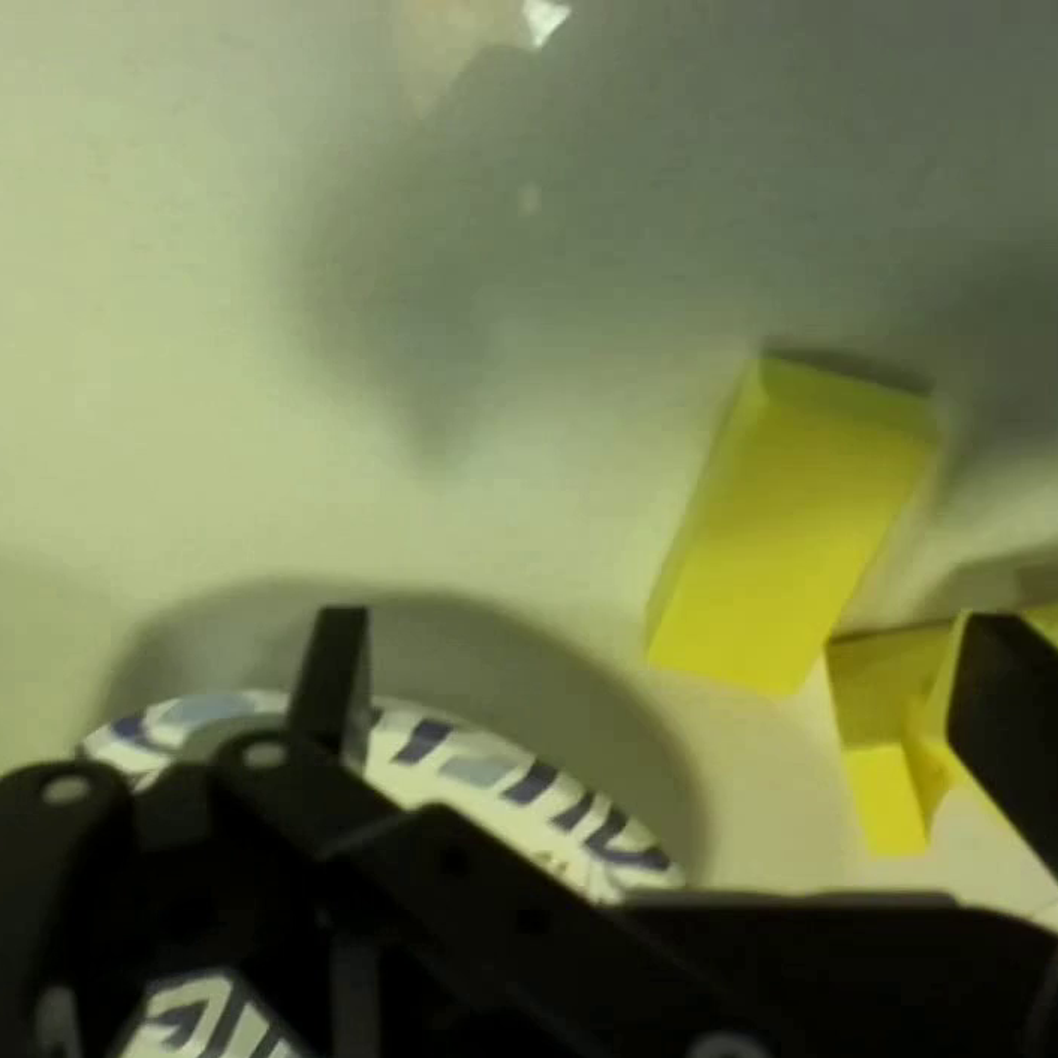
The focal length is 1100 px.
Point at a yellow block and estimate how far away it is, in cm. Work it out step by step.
Position in the image: (828, 439)
Endpoints: (696, 493), (869, 565)
Size in the image = sqrt((869 - 696)^2 + (565 - 493)^2) = 187 px
Actual size: about 3.1 cm
Distance = focal length * actual size / size in the image = 1100 * 3.1 / 187 = 18.2 cm
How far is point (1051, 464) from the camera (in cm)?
18.5
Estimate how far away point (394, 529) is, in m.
0.21
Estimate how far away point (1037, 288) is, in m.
0.17
